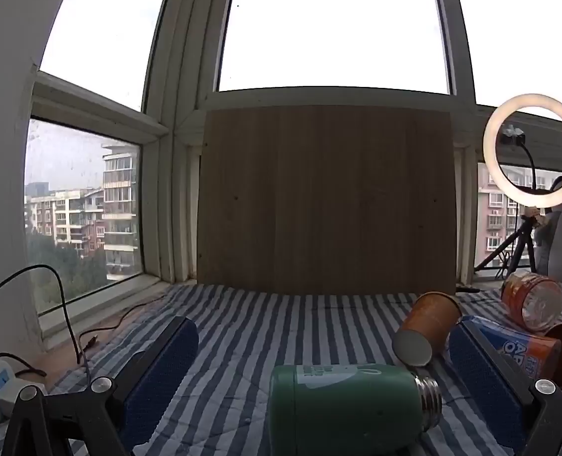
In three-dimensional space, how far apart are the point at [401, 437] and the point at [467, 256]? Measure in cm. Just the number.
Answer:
58.9
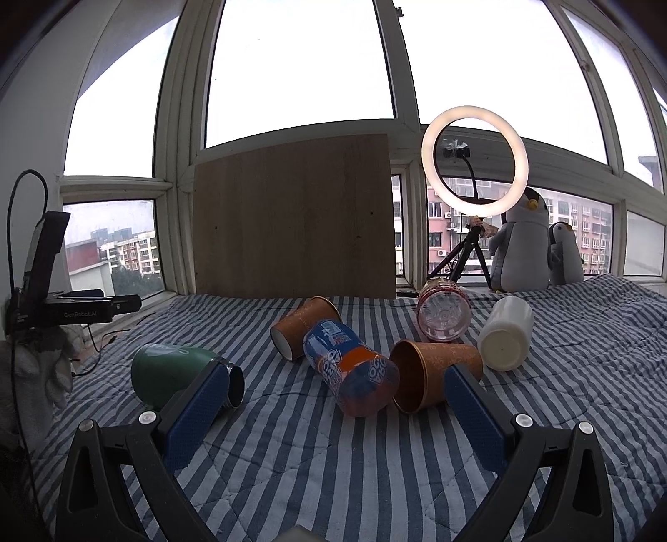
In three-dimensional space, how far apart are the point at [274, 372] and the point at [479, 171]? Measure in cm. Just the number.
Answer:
62.4
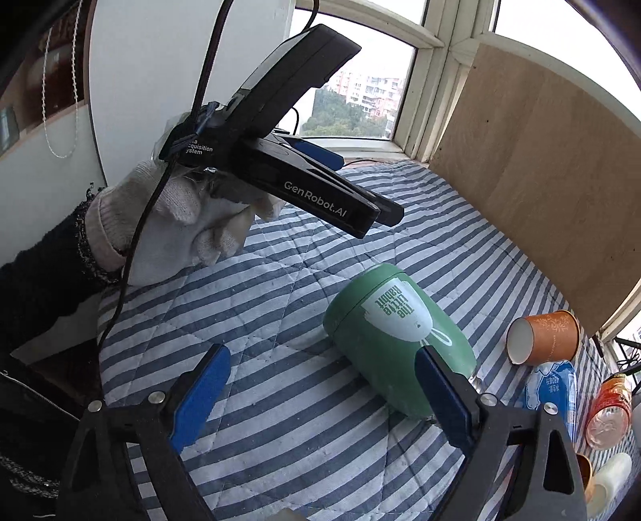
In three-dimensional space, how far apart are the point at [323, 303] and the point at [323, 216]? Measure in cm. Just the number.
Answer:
11.1
